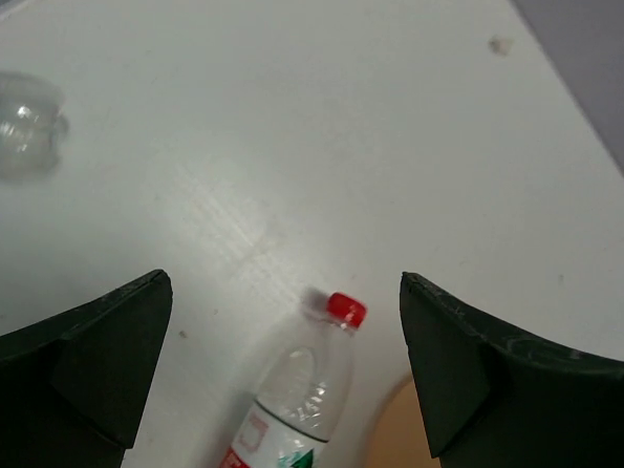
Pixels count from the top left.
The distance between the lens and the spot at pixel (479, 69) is 17.3 inches.
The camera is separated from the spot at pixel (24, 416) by 2.7 inches.
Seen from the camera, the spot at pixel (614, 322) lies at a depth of 19.5 inches.
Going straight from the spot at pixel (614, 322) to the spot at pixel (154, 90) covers 21.9 inches.
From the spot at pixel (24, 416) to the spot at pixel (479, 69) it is 18.9 inches.
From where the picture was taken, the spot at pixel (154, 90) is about 12.3 inches away.
